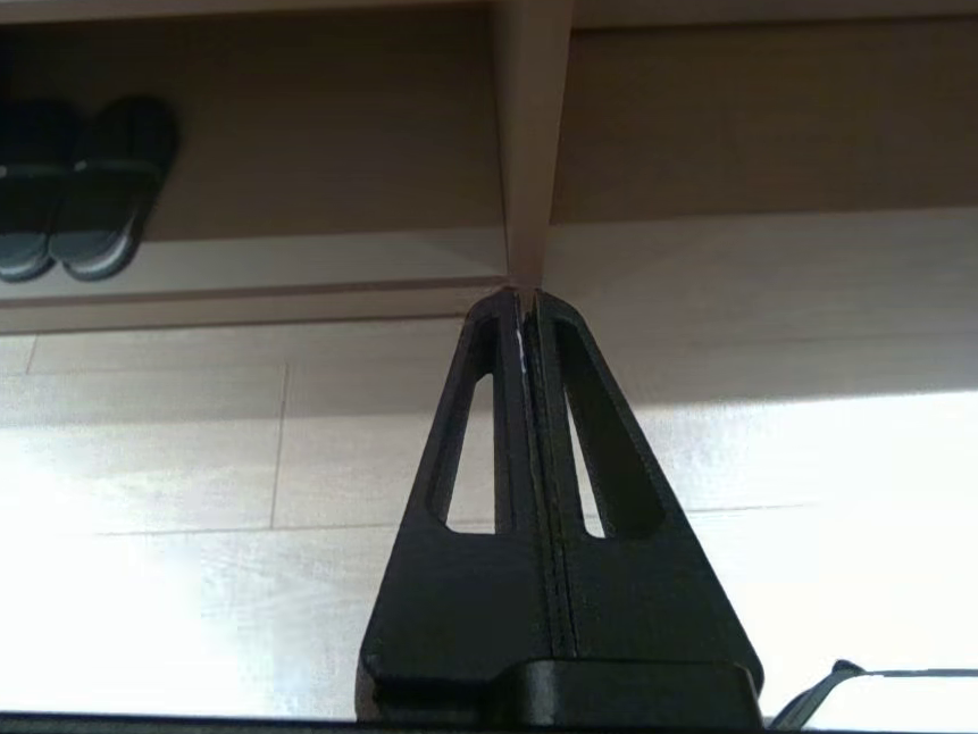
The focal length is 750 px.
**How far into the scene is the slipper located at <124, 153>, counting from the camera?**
89.0 cm.

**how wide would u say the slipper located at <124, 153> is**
10.4 cm.

